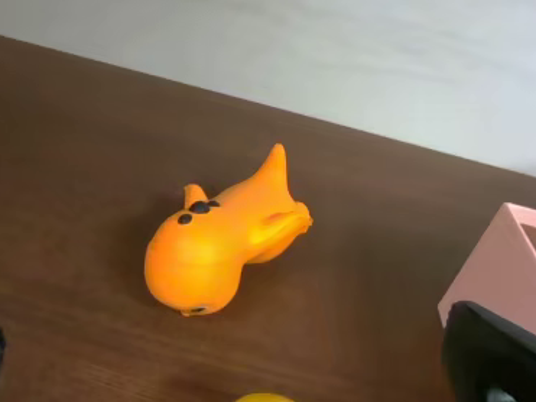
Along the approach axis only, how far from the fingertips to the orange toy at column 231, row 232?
17.8 centimetres
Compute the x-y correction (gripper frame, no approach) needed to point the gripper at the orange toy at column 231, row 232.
right: 0.4 centimetres and down: 9.8 centimetres
